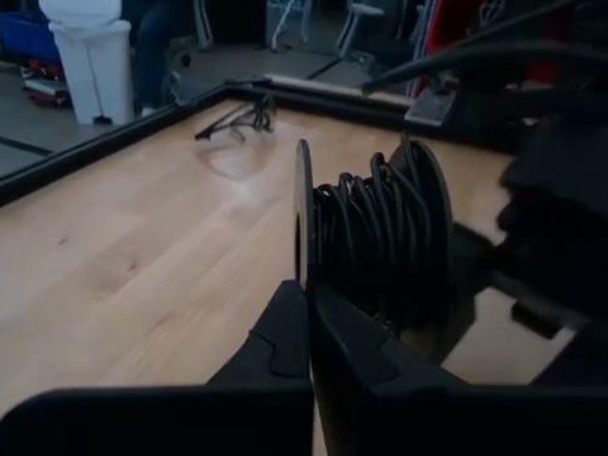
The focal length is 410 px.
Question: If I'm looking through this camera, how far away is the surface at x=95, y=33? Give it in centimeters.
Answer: 221.7 centimeters

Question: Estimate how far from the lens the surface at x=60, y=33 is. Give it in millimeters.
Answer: 2258 millimeters

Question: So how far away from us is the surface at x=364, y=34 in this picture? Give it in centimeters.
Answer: 289.3 centimeters

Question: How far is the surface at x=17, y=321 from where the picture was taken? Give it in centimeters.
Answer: 24.6 centimeters

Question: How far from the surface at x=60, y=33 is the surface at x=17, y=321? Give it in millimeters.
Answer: 2638 millimeters

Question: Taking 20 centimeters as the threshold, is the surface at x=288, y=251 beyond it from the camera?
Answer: yes

